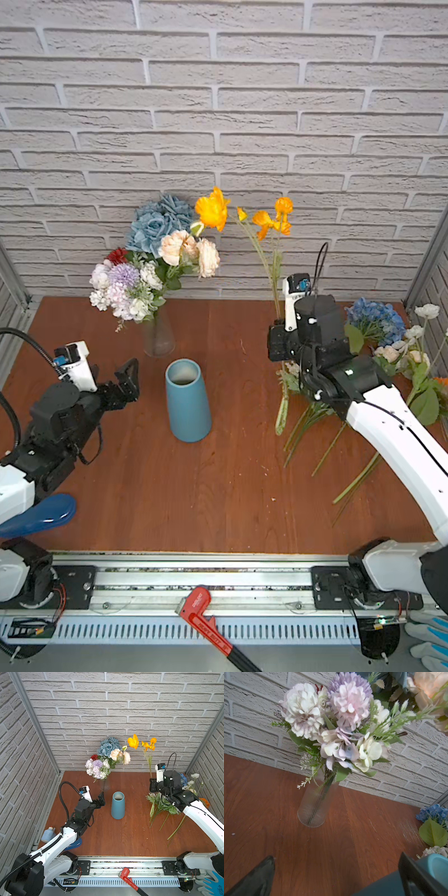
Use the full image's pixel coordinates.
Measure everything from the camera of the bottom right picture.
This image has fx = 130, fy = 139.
The teal vase at (442,873): nearer than 30cm to the end effector's fingertips? (yes/no)
Yes
